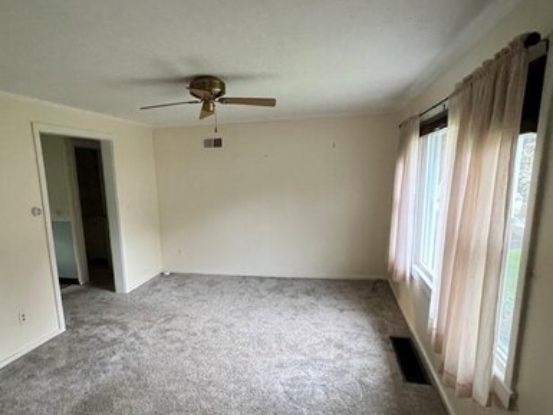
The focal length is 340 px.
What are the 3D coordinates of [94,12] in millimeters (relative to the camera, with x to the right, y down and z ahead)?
(-784, -813, 1482)

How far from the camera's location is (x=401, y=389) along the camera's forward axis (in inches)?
92.1

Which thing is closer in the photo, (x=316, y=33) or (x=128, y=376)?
(x=316, y=33)

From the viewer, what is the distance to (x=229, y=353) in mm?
2766

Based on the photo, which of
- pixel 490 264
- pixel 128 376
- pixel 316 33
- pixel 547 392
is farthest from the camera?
pixel 128 376

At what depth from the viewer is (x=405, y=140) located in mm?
3670

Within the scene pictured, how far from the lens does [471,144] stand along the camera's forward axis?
1.75 meters

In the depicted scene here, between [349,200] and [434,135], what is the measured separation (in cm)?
155

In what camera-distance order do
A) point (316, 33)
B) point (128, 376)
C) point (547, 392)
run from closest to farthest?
1. point (547, 392)
2. point (316, 33)
3. point (128, 376)

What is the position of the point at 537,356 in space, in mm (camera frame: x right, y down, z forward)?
(931, 550, 1277)

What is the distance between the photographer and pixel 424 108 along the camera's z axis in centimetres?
326

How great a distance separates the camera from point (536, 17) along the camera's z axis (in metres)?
1.48

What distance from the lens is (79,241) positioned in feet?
14.7

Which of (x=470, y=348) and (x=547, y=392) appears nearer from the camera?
(x=547, y=392)

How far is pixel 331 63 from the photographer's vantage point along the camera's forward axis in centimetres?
243

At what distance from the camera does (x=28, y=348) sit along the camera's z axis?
2.70 m

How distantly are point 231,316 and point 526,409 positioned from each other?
268 cm

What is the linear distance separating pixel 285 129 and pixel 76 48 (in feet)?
10.2

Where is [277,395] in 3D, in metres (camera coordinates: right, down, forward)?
(0.00, 1.30, 2.22)

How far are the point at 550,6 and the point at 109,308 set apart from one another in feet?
13.6

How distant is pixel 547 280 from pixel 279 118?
3789 mm

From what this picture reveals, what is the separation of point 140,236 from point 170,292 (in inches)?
36.7

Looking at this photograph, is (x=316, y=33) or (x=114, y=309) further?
(x=114, y=309)
